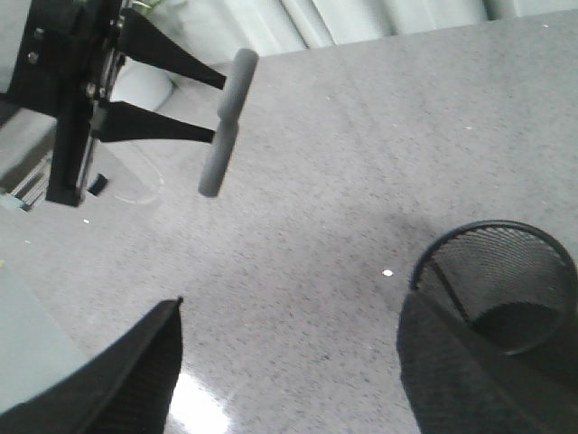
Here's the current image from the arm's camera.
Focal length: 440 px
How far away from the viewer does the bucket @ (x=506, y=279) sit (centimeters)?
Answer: 30.6
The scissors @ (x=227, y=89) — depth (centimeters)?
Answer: 23.4
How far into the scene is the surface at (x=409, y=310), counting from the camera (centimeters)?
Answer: 10.4
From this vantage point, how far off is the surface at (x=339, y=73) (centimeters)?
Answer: 70.9
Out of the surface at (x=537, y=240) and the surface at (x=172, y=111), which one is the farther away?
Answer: surface at (x=172, y=111)
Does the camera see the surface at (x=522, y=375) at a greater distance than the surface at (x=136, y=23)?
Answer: no
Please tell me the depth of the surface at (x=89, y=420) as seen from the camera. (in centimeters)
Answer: 6.4
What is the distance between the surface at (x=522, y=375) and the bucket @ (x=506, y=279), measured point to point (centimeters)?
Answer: 25.7
